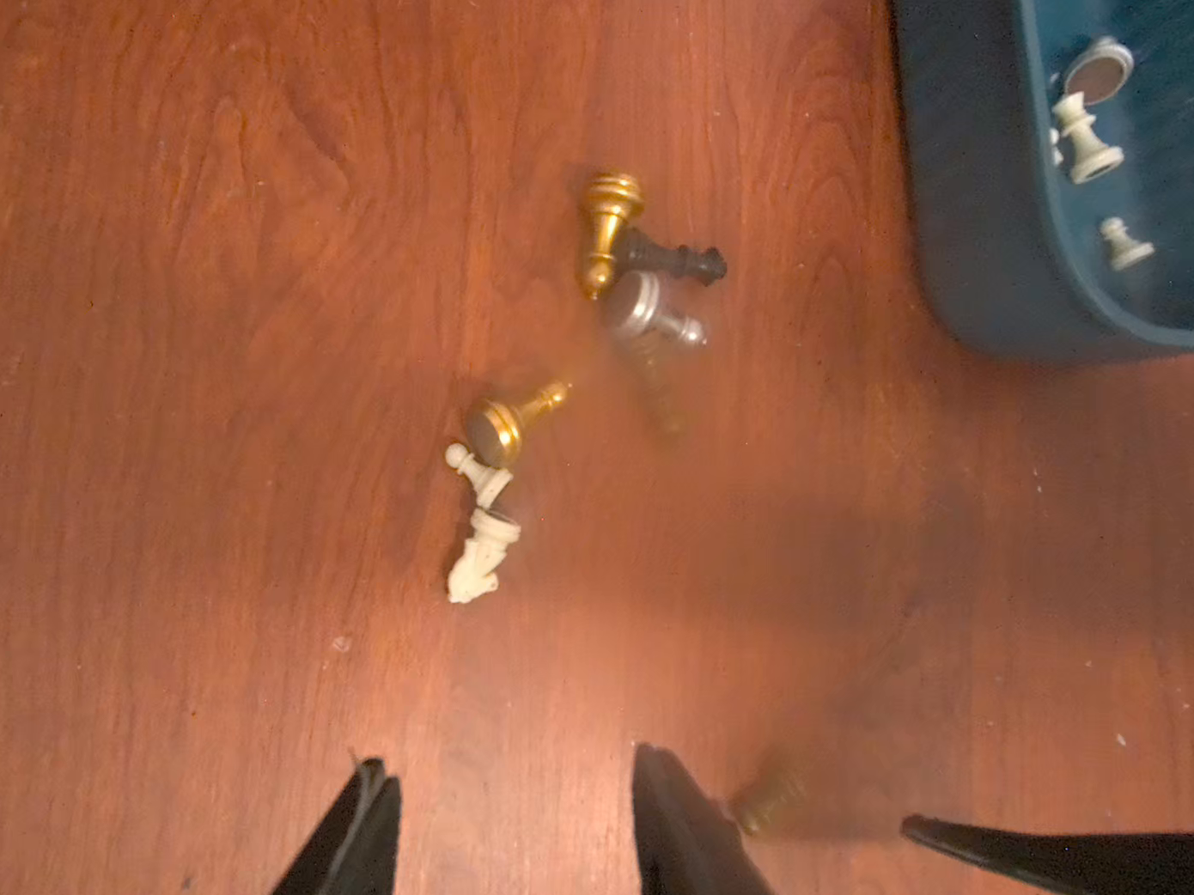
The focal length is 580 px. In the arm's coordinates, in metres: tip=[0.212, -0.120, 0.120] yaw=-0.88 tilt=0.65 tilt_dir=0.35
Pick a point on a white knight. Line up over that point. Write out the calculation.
White knight: pixel (481, 558)
Going straight down, the gripper lands at: (447, 635)
Gap right in the image ≈ 0.010 m
Gap up in the image ≈ 0.025 m
Image right, in the arm's axes = (cos(yaw), sin(yaw)) = (cos(-0.88), sin(-0.88)) = (0.637, -0.771)
Image up, in the arm's axes = (-sin(yaw), cos(yaw)) = (0.771, 0.637)
Move = gap right × image right + gap up × image up = 0.010 × (0.637, -0.771) + 0.025 × (0.771, 0.637) = (0.026, 0.008) m
New position = tip + move = (0.212, -0.120) + (0.026, 0.008) = (0.238, -0.112) m
Length of the move = √(0.026² + 0.008²) = 0.027 m
Already lined up (within 0.02 m)? 0.027 ≥ 0.02, so no
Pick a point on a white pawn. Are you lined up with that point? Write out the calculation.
White pawn: pixel (477, 468)
Going straight down, the gripper lands at: (447, 635)
Gap right in the image ≈ 0.009 m
Gap up in the image ≈ 0.055 m
Image right, in the arm's axes = (cos(yaw), sin(yaw)) = (cos(-0.88), sin(-0.88)) = (0.637, -0.771)
Image up, in the arm's axes = (-sin(yaw), cos(yaw)) = (0.771, 0.637)
Move = gap right × image right + gap up × image up = 0.009 × (0.637, -0.771) + 0.055 × (0.771, 0.637) = (0.048, 0.028) m
New position = tip + move = (0.212, -0.120) + (0.048, 0.028) = (0.260, -0.092) m
Length of the move = √(0.048² + 0.028²) = 0.056 m
Lined up (within 0.02 m)? 0.056 ≥ 0.02, so no
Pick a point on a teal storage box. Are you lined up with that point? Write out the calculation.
Teal storage box: pixel (960, 183)
Going straight down, the gripper lands at: (447, 635)
Gap right in the image ≈ 0.210 m
Gap up in the image ≈ 0.169 m
Image right, in the arm's axes = (cos(yaw), sin(yaw)) = (cos(-0.88), sin(-0.88)) = (0.637, -0.771)
Image up, in the arm's axes = (-sin(yaw), cos(yaw)) = (0.771, 0.637)
Move = gap right × image right + gap up × image up = 0.210 × (0.637, -0.771) + 0.169 × (0.771, 0.637) = (0.264, -0.054) m
New position = tip + move = (0.212, -0.120) + (0.264, -0.054) = (0.476, -0.174) m
Length of the move = √(0.264² + (-0.054)²) = 0.269 m
Lined up (within 0.02 m)? 0.269 ≥ 0.02, so no
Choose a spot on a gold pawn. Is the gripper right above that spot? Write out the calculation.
Gold pawn: pixel (606, 228)
Going straight down, the gripper lands at: (447, 635)
Gap right in the image ≈ 0.059 m
Gap up in the image ≈ 0.145 m
Image right, in the arm's axes = (cos(yaw), sin(yaw)) = (cos(-0.88), sin(-0.88)) = (0.637, -0.771)
Image up, in the arm's axes = (-sin(yaw), cos(yaw)) = (0.771, 0.637)
Move = gap right × image right + gap up × image up = 0.059 × (0.637, -0.771) + 0.145 × (0.771, 0.637) = (0.149, 0.047) m
New position = tip + move = (0.212, -0.120) + (0.149, 0.047) = (0.361, -0.073) m
Length of the move = √(0.149² + 0.047²) = 0.156 m
Lined up (within 0.02 m)? 0.156 ≥ 0.02, so no
